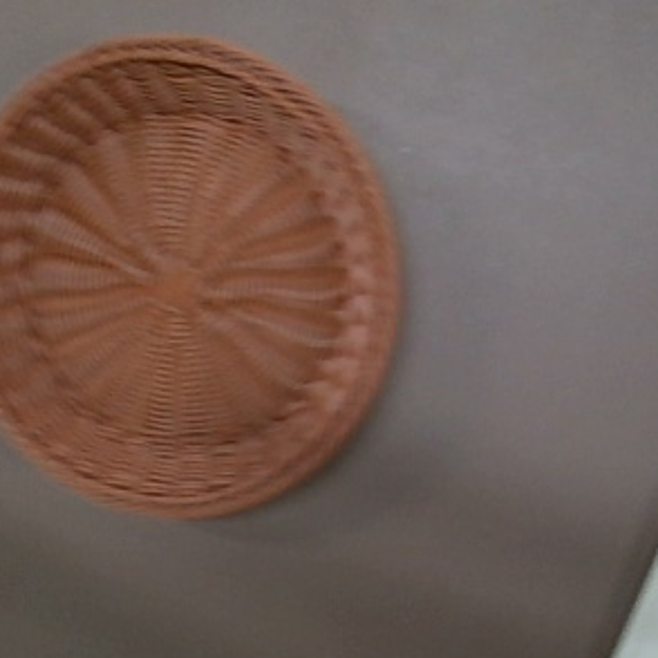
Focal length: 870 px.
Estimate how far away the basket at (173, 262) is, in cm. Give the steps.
True size ≈ 29.3 cm
Opposite edges: (173, 39), (173, 515)
Size in pixels = 515 - 39 = 476 px
Distance = focal length · true size / size in pixels = 870 · 29.3 / 476 = 53.6 cm
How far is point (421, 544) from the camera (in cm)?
60.0
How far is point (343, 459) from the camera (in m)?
0.596
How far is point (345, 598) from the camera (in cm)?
61.6
